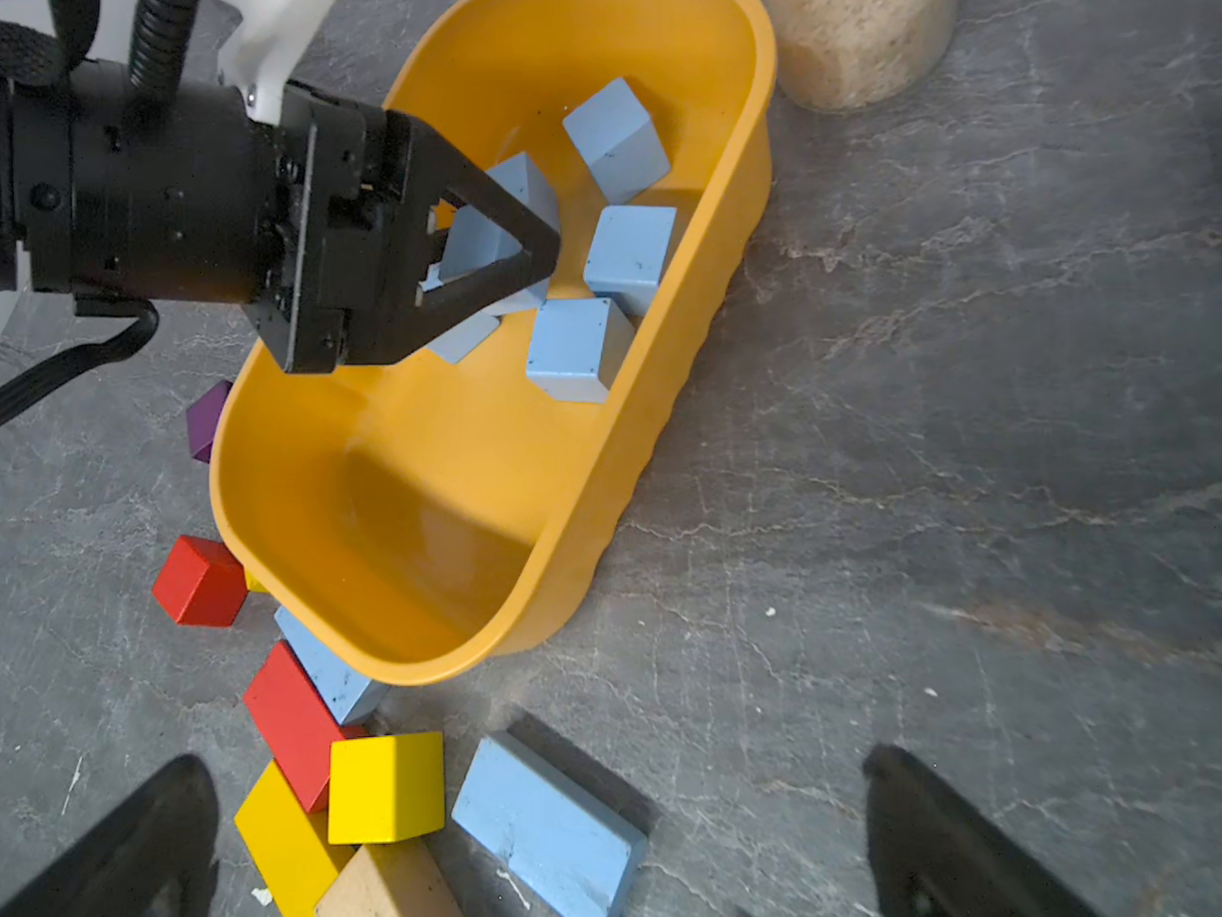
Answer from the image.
Query: Determine the physical width of the shorter block at (528, 814).
Result: 1.3 in
Query: what length is the shorter block at (528, 814)
Result: 2.4 in
Query: Straight-line distance, the blue cube at (628, 257) to the shorter block at (528, 814)?
Result: 7.1 in
Query: How far from the camera would you say the blue cube at (628, 257) is?
Result: 9.6 in
Query: What distance separates the shorter block at (528, 814) from the camera?
Result: 8.6 in
